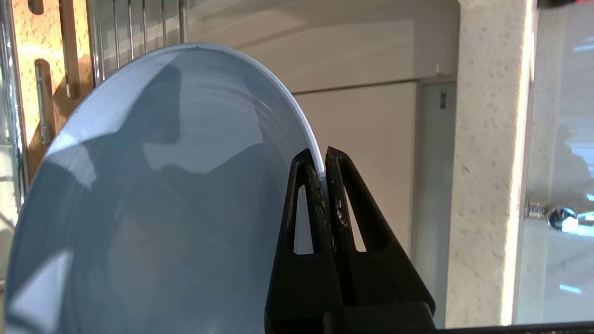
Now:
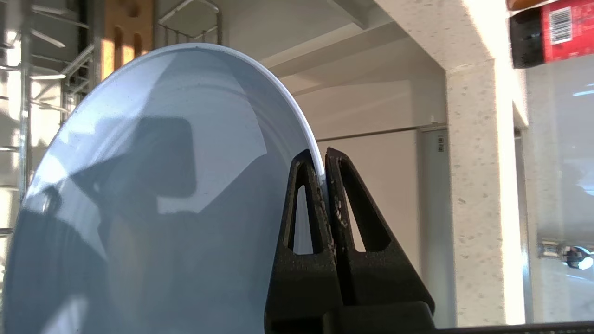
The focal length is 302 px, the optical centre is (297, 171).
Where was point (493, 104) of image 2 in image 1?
[517, 51]
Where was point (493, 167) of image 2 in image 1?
[508, 130]
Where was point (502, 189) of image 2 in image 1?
[515, 157]
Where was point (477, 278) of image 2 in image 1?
[474, 254]
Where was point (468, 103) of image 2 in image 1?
[485, 49]
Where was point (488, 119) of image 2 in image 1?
[508, 71]
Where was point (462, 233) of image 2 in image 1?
[463, 205]
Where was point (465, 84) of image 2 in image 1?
[484, 25]
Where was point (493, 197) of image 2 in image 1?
[503, 166]
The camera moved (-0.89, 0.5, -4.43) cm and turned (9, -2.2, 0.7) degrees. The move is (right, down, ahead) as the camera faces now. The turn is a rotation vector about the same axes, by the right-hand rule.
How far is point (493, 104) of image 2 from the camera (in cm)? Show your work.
Same point in image 1: (517, 51)
Lens distortion: small
Corrected for the turn = (517, 51) rotated by (-9, 2.2, -0.7) degrees = (523, 98)
Shift in x = 523 - 493 = 30 px
Pixels from centre = 523 - 297 = 226 px
Depth = (focal length × move right - pixels from centre × move ahead) / shift = (302 × (-0.89) - 226 × (-4.43)) / 30 = (-268.78 - (-1001.18)) / 30 = 732.4 / 30 = 24.4 cm
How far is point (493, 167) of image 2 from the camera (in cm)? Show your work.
Same point in image 1: (508, 130)
Lens distortion: small
Corrected for the turn = (508, 130) rotated by (-9, 2.2, -0.7) degrees = (523, 175)
Shift in x = 523 - 493 = 30 px
Pixels from centre = 523 - 297 = 226 px
Depth = (focal length × move right - pixels from centre × move ahead) / shift = (302 × (-0.89) - 226 × (-4.43)) / 30 = (-268.78 - (-1001.18)) / 30 = 732.4 / 30 = 24.4 cm
